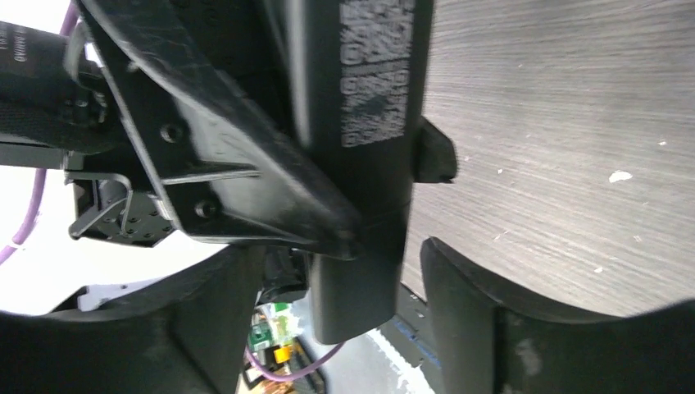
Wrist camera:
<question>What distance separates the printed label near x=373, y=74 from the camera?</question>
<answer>That's 9.0 cm.</answer>
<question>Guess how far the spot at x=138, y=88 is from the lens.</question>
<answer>Maybe 10.9 cm.</answer>
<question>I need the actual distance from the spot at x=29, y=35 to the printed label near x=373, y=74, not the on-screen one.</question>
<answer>Just about 17.4 cm.</answer>
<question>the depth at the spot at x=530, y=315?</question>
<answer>That's 6.0 cm.</answer>
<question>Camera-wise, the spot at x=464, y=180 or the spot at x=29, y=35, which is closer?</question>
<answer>That's the spot at x=29, y=35.</answer>
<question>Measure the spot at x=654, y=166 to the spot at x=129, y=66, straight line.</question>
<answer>I get 24.9 cm.</answer>
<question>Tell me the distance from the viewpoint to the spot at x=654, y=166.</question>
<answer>Approximately 19.1 cm.</answer>
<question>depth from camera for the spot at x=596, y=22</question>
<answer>Its depth is about 20.1 cm.</answer>
